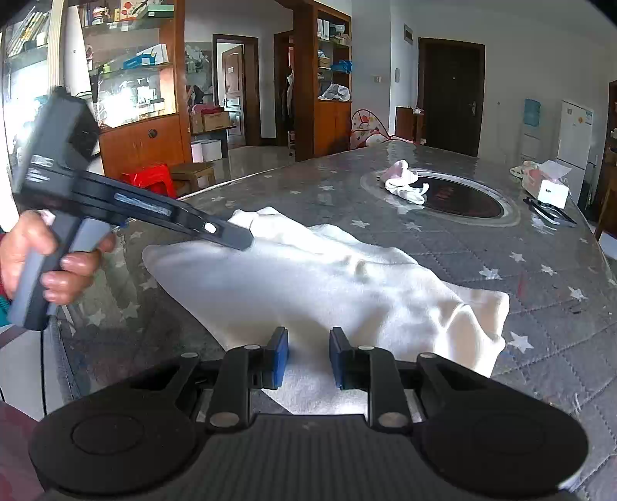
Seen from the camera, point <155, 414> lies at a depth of 5 centimetres.
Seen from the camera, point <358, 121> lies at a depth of 351 centimetres.
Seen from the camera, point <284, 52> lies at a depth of 368 centimetres.
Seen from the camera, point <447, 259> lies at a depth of 28 centimetres.
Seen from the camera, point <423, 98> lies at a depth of 364 centimetres.
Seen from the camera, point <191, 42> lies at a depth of 296 centimetres.
